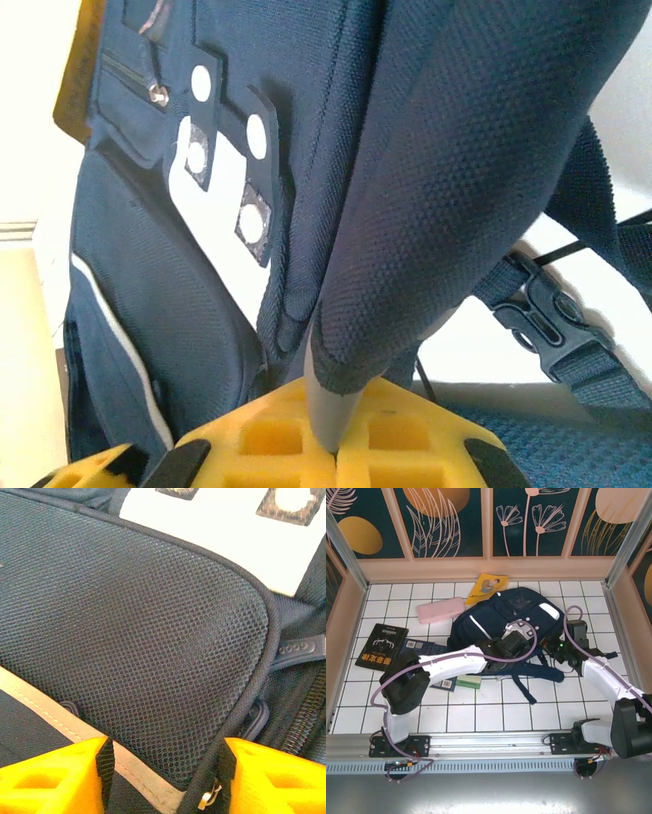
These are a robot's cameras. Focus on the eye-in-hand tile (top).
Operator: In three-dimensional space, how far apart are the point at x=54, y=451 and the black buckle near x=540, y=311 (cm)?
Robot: 80.2 cm
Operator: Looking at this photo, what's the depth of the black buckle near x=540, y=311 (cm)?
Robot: 14.8 cm
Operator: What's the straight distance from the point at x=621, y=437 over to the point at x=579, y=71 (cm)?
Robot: 13.7 cm
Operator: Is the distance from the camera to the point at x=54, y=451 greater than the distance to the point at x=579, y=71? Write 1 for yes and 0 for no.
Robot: 1
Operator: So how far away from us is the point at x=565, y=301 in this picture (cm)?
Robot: 14.4 cm
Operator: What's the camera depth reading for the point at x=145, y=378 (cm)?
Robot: 24.0 cm
